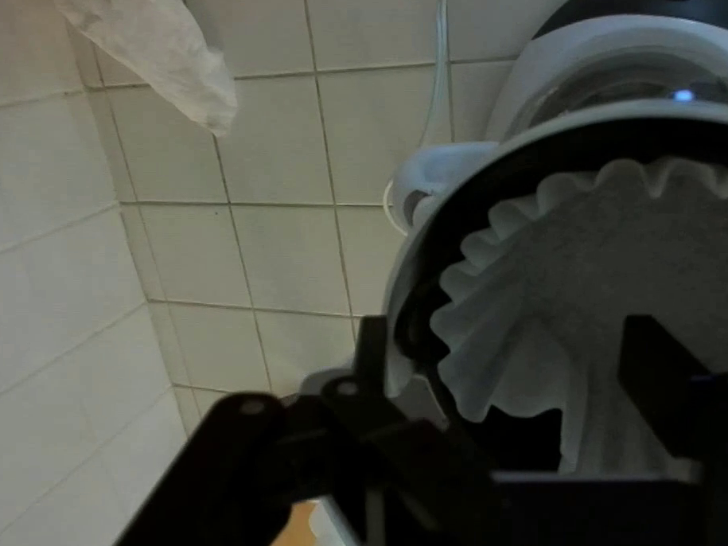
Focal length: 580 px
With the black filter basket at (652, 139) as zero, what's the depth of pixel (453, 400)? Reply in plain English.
Along the optical axis, pixel (453, 400) is offset behind the black filter basket at (652, 139) by 63 millimetres.
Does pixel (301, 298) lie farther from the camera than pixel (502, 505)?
yes
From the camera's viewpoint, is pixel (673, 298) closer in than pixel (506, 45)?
yes
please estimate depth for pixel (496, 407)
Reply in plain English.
Pixel (496, 407) appears at a camera distance of 218 millimetres.
